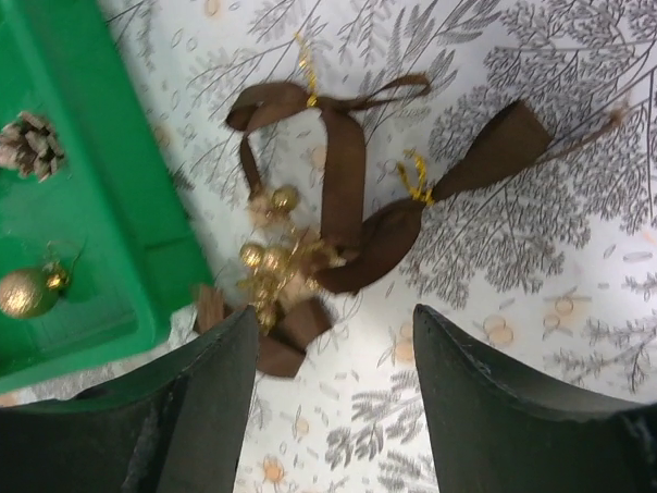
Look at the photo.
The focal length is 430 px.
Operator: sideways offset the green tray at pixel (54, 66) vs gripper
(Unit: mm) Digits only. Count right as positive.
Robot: -130
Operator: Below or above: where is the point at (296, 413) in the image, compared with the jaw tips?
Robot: Below
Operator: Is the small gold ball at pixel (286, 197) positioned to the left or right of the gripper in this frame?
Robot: left
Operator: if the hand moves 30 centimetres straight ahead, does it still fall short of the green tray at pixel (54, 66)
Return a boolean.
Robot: False
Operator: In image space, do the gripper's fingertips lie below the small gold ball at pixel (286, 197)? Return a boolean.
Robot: True
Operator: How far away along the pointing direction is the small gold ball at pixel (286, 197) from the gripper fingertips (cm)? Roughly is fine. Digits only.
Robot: 9
